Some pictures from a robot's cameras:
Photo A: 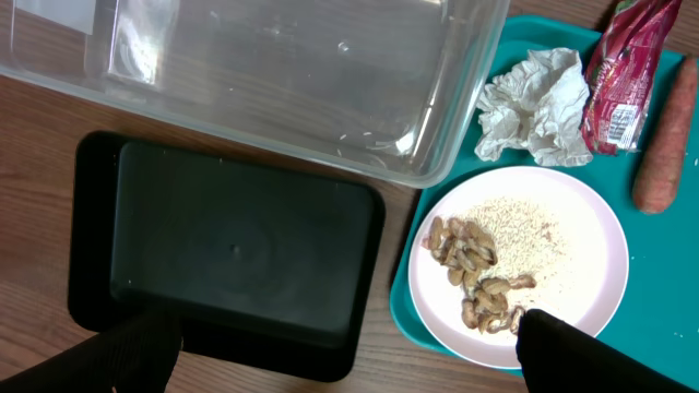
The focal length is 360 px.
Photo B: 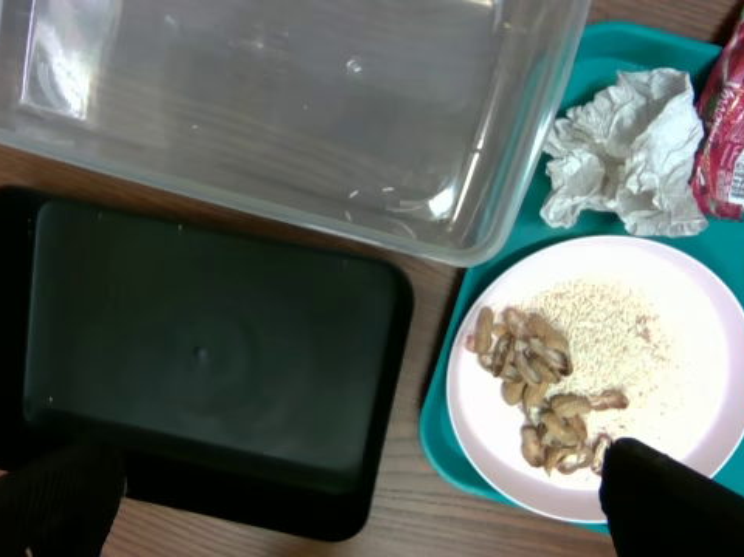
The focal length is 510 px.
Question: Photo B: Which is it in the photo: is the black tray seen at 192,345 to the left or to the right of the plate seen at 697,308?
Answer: Left.

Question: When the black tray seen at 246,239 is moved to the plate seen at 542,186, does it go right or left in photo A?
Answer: Right.

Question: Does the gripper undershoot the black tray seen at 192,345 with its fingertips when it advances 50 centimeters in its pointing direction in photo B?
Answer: No.

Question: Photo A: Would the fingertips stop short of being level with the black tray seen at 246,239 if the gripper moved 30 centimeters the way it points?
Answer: No.

